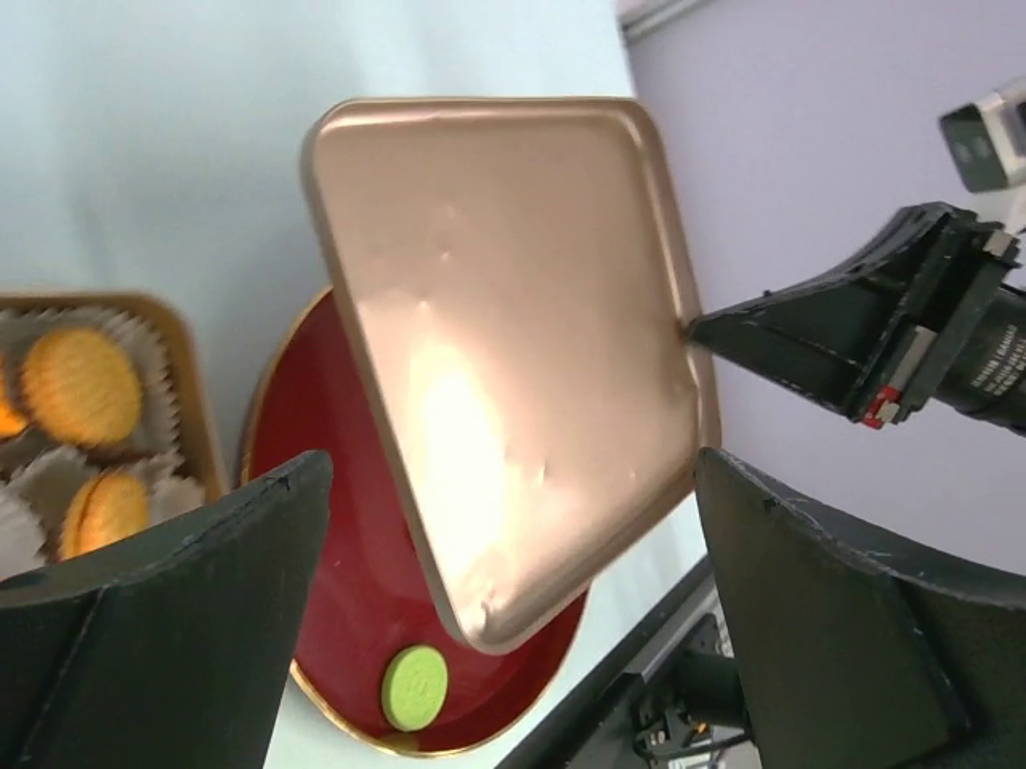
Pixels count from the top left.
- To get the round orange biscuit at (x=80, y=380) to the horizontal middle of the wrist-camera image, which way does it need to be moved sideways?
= right
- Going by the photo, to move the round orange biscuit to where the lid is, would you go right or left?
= right
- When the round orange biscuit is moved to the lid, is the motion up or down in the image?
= up
